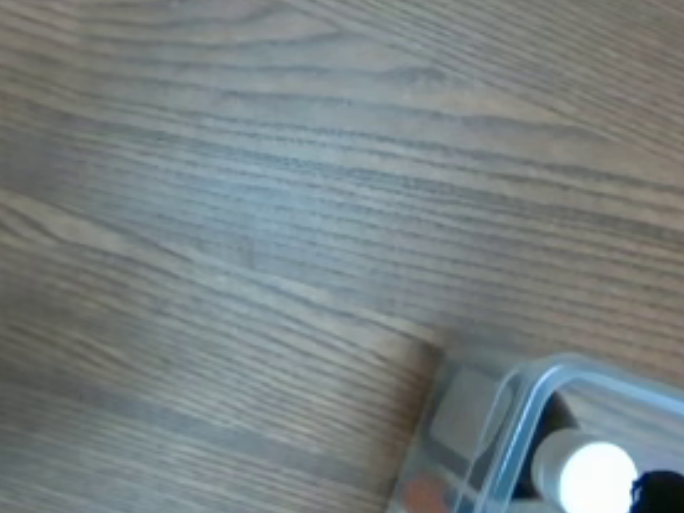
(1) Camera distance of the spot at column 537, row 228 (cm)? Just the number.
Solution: 40.9
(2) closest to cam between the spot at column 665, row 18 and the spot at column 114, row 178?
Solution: spot at column 114, row 178
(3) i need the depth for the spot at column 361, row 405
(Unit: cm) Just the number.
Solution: 38.7
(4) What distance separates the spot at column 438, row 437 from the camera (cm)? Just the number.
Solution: 38.3
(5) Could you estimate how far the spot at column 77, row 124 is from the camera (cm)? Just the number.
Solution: 34.0
